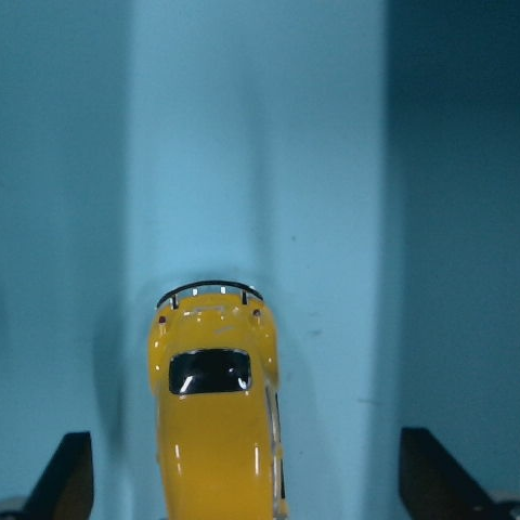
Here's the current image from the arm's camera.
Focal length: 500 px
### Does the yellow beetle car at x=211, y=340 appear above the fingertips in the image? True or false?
True

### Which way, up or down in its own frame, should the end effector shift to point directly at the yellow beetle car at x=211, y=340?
Up

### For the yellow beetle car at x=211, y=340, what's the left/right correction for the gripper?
1.0 centimeters to the left

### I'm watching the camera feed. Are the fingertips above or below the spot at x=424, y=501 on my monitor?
Above

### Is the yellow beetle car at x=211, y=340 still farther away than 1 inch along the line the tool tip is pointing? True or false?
False

